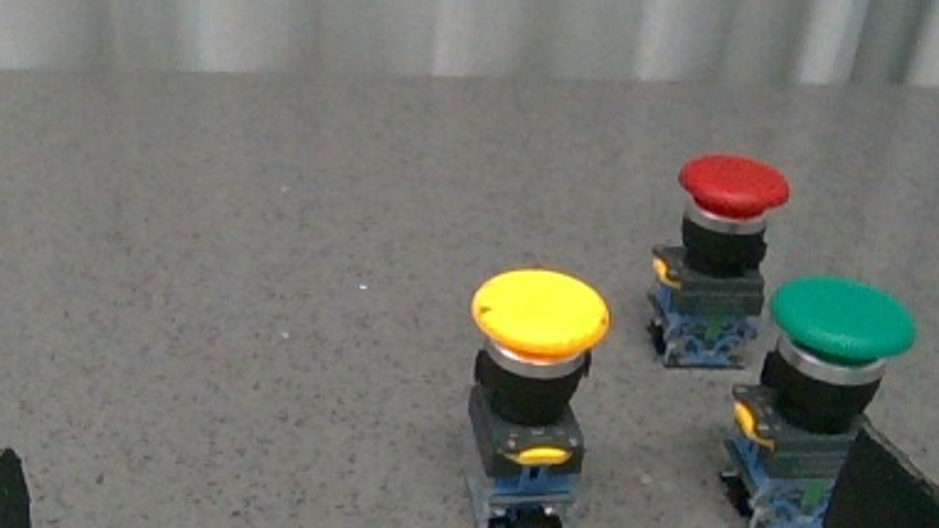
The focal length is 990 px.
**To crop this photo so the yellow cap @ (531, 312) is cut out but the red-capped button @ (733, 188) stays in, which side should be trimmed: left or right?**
Left.

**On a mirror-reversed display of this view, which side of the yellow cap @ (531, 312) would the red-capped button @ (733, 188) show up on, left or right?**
Left.

